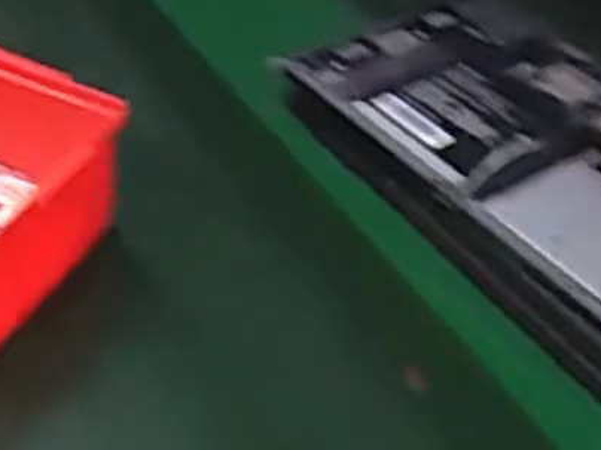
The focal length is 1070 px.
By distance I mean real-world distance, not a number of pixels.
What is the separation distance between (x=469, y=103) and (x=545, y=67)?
51 mm

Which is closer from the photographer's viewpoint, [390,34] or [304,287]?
[304,287]

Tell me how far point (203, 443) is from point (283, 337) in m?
0.060

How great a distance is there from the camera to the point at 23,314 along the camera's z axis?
434mm

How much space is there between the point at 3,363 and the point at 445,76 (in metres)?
0.286

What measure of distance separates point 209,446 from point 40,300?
0.095 metres

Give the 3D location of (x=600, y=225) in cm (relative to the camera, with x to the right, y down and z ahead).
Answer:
(13.8, -0.1, 50.1)

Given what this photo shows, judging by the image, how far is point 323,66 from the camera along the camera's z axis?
574 millimetres

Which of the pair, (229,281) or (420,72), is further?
(420,72)

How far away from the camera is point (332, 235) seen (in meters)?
0.483

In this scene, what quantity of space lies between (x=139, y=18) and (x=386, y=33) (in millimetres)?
164

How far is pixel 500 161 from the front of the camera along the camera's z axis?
51.3cm

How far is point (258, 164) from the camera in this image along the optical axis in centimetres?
50.4

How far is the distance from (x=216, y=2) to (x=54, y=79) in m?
1.068

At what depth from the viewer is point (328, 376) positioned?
44.1cm

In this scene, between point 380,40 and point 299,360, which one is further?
point 380,40

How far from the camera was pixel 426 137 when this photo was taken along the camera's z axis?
1.773 feet

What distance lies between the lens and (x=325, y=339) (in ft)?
1.487

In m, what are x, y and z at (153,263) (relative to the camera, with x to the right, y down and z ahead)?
(-0.064, 0.017, 0.465)

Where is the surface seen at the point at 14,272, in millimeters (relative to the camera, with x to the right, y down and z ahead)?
(-109, 18, 409)

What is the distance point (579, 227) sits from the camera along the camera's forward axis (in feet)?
1.642
